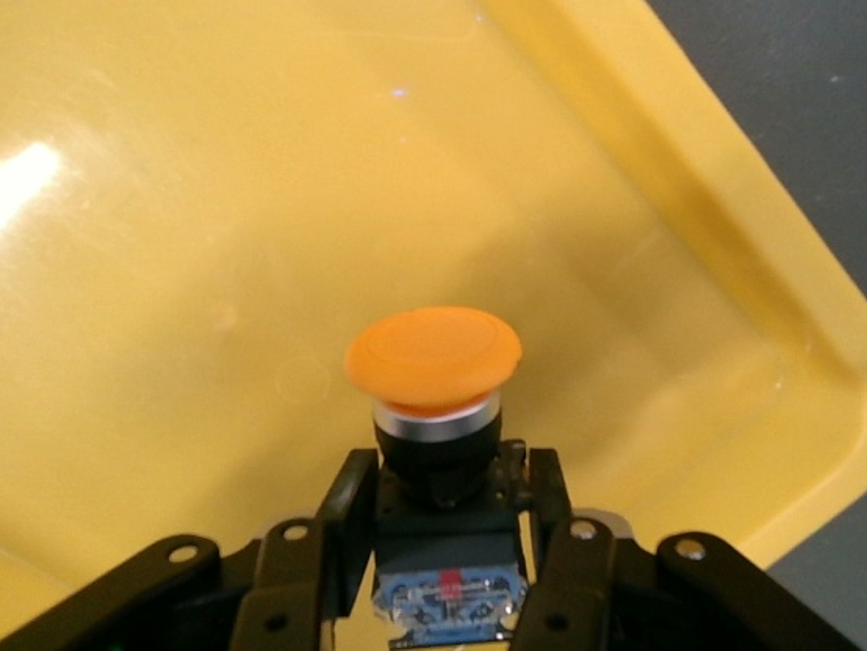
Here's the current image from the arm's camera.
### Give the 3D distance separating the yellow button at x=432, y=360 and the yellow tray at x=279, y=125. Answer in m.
I get 0.074 metres.

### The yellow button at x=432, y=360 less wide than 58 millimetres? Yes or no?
Yes

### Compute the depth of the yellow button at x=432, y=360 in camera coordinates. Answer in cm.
I'd say 13.6 centimetres.

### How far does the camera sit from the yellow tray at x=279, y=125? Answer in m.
0.156 metres.

